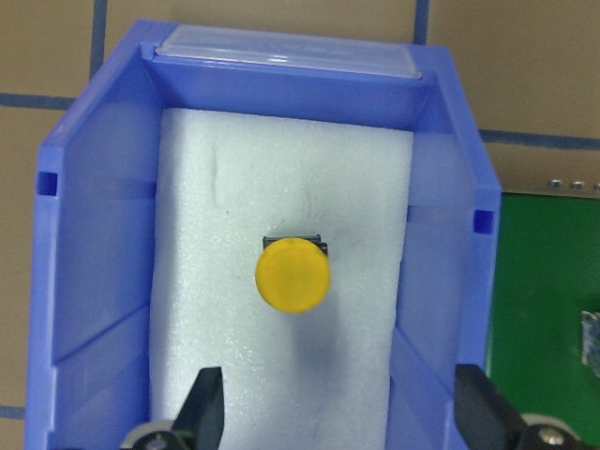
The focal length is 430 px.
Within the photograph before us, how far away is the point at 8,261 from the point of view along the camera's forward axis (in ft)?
1.014

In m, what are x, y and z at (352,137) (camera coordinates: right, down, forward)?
(0.032, -0.057, 0.282)

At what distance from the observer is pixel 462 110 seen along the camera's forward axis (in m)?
0.226

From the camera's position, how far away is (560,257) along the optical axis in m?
0.277

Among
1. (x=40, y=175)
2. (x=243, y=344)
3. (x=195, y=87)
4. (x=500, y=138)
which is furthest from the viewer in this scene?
(x=500, y=138)

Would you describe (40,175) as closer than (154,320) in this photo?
Yes

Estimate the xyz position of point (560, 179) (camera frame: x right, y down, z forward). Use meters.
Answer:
(0.185, -0.032, 0.313)

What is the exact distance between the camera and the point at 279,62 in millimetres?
245

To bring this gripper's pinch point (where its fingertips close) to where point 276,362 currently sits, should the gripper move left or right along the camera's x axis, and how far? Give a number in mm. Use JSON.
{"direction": "left", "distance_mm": 30}

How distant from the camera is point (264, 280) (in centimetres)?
21.7

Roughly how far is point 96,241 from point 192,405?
0.128m

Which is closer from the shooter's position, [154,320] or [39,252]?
[39,252]

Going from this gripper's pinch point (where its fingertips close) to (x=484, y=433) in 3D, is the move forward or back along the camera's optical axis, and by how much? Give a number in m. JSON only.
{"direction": "back", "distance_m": 0.037}

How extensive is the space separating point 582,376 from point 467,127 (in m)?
0.187

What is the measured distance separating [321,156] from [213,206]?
7.7cm

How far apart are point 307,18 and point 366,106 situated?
82 mm

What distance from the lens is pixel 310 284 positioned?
0.216 m

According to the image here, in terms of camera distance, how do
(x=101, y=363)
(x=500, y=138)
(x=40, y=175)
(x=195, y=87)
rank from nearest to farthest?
(x=40, y=175)
(x=101, y=363)
(x=195, y=87)
(x=500, y=138)

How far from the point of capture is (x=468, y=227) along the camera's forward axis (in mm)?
192

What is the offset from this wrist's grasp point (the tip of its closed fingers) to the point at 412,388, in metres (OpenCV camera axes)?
(0.050, 0.035, 0.087)

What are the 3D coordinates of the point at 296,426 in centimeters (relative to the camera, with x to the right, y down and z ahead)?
(-0.5, 13.3, 28.5)

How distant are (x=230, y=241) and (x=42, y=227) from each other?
0.381 feet

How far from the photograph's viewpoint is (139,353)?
27.0 cm

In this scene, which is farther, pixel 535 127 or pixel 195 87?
pixel 535 127

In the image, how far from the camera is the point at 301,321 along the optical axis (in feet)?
0.929

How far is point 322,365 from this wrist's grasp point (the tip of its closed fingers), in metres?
0.128

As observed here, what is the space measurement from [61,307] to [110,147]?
0.082 metres
